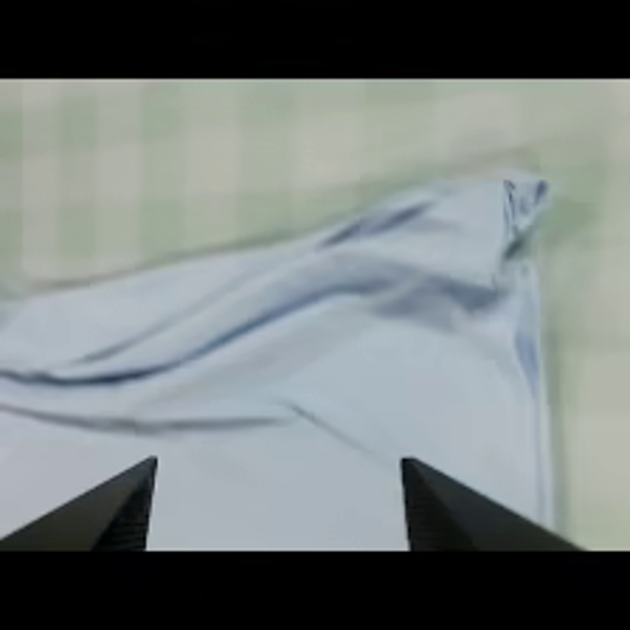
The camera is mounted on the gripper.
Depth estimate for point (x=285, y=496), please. Looking through the camera, point (x=285, y=496) is about 39.1 cm away.
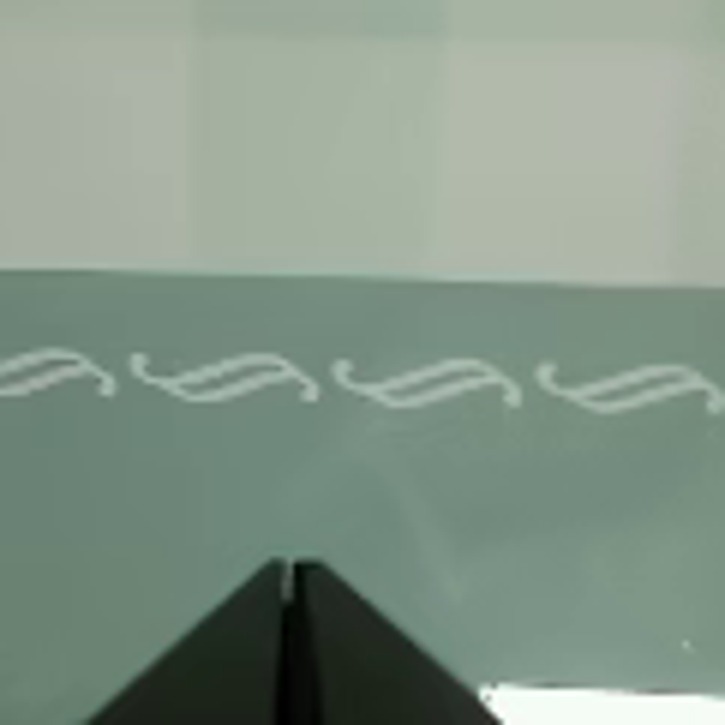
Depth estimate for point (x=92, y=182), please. Looking through the camera, point (x=92, y=182) is about 24.0 cm away.
